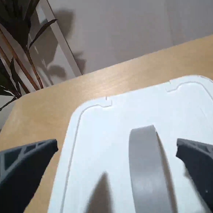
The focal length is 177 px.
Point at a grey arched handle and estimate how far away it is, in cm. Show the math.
Position in the image: (152, 178)
Endpoints: (133, 201), (172, 194)
Span in the image = sqrt((172 - 133)^2 + (201 - 194)^2) = 40 px
Real span ≈ 2.6 cm
Distance = focal length * real span / span in the image = 177 * 2.6 / 40 = 11.5 cm
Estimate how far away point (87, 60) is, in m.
1.42
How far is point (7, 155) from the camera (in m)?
0.08
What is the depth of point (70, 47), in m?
1.34
